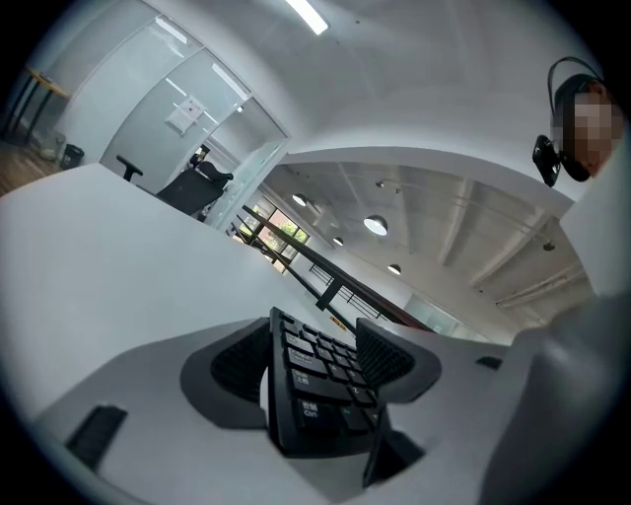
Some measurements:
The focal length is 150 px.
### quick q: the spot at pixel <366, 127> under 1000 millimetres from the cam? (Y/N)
N

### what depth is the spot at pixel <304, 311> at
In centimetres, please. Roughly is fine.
59 centimetres

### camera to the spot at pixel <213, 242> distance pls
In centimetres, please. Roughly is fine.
58 centimetres

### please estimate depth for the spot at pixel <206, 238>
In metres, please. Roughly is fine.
0.55 metres

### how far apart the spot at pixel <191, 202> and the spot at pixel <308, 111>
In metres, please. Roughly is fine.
2.49 metres

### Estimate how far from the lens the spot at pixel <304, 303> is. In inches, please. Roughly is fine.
27 inches

